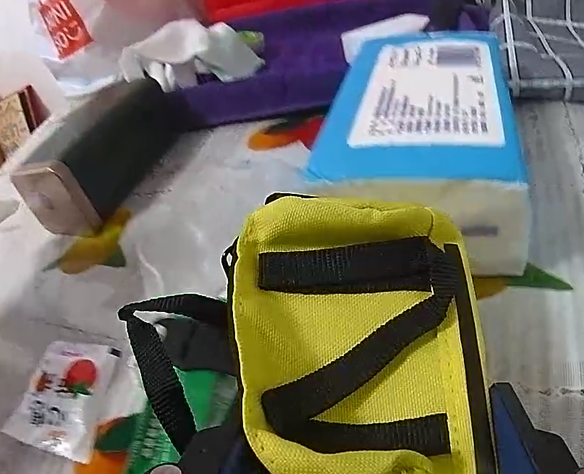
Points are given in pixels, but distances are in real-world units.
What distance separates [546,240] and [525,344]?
0.060 m

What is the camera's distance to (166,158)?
353 mm

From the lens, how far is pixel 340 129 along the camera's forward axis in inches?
7.54

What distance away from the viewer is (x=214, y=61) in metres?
0.381

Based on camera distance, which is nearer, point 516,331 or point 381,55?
point 516,331

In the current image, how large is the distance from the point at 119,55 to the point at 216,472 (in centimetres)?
58.0

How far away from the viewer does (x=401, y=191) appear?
0.161 meters

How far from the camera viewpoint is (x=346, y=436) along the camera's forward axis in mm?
100

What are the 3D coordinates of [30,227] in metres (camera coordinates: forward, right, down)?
(0.355, -0.239, -0.014)

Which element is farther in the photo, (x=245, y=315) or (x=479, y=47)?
(x=479, y=47)

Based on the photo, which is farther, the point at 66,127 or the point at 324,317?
the point at 66,127

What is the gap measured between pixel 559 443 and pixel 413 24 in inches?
13.88

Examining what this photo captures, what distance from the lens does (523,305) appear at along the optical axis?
0.538ft

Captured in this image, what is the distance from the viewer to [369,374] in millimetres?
108

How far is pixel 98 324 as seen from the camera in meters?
0.233

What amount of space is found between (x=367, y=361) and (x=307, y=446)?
0.088 feet

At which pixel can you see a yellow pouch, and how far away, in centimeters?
[363,393], 10.7 centimeters

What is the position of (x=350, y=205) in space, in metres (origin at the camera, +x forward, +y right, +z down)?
(0.126, 0.017, -0.009)
